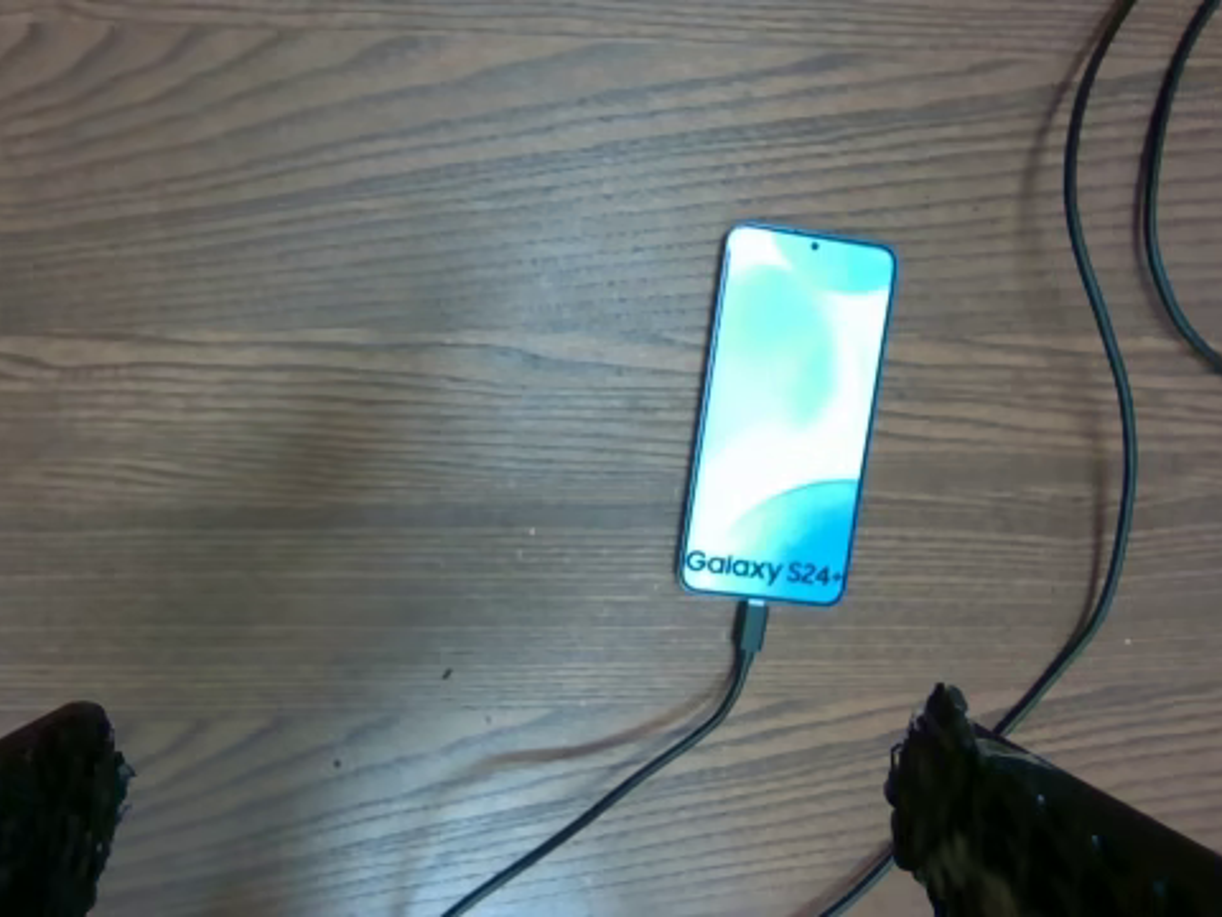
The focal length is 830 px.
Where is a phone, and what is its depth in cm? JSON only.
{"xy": [808, 284], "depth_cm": 35.0}
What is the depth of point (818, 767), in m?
0.380
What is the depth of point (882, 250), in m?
0.352
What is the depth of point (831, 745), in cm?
38.0
